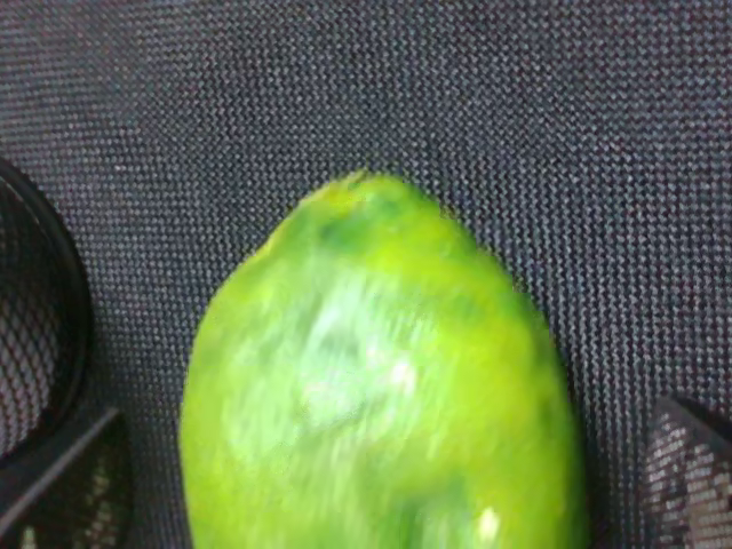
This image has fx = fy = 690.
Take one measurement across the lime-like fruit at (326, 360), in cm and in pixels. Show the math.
True size ≈ 5.6 cm
Opposite edges: (190, 360), (558, 360)
Size in pixels = 558 - 190 = 368 px
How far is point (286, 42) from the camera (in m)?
0.14
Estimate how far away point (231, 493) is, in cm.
9.6
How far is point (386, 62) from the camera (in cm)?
13.6
